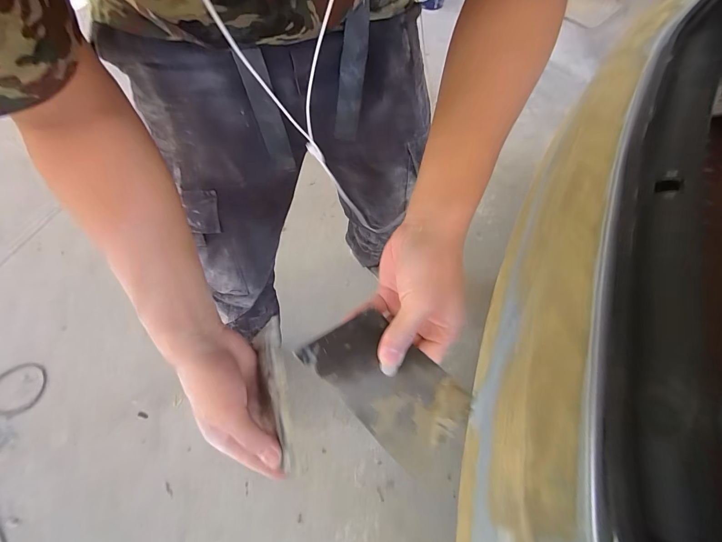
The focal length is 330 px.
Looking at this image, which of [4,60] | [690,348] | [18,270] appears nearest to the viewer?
[4,60]

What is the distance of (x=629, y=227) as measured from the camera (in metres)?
0.443

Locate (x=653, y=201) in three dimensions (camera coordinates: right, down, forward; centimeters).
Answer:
(40.8, -9.7, 46.3)

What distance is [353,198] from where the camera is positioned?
0.647m

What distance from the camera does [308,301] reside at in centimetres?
109.9

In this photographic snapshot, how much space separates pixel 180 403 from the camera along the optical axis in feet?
3.060

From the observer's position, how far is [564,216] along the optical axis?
48.7 cm

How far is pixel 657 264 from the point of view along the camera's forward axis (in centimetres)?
41.5

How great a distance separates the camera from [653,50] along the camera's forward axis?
25.47 inches

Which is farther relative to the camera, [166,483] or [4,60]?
[166,483]

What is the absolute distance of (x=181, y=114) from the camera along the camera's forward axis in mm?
430

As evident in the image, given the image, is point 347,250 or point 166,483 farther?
point 347,250

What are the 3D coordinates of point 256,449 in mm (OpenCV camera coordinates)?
(-88, 151, 281)

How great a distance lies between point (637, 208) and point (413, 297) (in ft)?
1.335

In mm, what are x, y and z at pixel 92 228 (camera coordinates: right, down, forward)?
(-230, -36, 285)

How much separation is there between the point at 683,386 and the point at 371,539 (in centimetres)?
77.5

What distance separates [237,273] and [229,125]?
0.251m

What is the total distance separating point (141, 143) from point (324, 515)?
2.987ft

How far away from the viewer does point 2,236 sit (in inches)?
46.83

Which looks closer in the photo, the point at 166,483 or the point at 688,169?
the point at 688,169

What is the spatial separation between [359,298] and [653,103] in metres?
0.812

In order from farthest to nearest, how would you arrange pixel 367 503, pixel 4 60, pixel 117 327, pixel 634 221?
pixel 117 327 > pixel 367 503 > pixel 634 221 > pixel 4 60

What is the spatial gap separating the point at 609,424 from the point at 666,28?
79.7 centimetres
